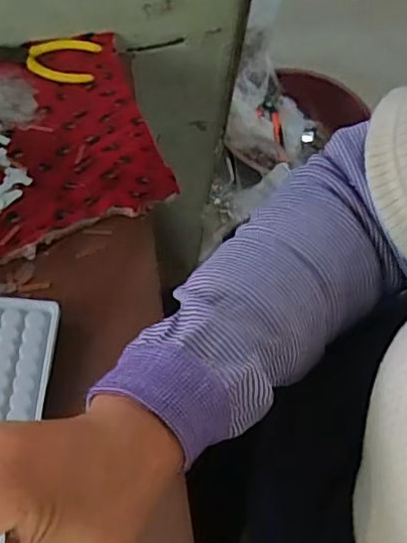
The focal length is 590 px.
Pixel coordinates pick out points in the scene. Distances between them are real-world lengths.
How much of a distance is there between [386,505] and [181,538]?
0.373ft

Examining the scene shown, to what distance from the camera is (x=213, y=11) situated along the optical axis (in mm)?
586

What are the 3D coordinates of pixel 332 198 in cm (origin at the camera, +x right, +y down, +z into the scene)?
(7.1, -3.9, 35.7)

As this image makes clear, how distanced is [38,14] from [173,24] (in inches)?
4.94

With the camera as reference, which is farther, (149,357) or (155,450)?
(149,357)

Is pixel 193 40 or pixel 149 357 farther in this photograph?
pixel 193 40

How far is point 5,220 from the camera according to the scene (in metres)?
0.433

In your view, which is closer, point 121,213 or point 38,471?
point 38,471

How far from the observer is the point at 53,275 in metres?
0.415

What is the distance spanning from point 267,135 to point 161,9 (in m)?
1.040

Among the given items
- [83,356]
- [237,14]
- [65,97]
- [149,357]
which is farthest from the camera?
[237,14]

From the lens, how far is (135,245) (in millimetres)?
445

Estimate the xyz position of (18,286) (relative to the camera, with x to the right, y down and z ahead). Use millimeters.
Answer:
(-131, 11, 407)

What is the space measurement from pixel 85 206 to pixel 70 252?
0.140 ft

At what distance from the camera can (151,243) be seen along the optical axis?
45.1 cm

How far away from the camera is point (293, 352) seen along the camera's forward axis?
32.0 cm

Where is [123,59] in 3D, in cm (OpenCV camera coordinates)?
(-7.7, -19.4, 56.9)

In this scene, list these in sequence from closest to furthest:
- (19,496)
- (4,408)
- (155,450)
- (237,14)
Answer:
(19,496) < (155,450) < (4,408) < (237,14)

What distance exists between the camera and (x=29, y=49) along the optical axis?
551 mm

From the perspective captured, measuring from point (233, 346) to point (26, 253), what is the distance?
0.199m

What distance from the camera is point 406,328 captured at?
0.313m

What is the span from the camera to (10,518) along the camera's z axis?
0.586 feet

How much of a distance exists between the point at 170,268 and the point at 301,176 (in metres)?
0.630
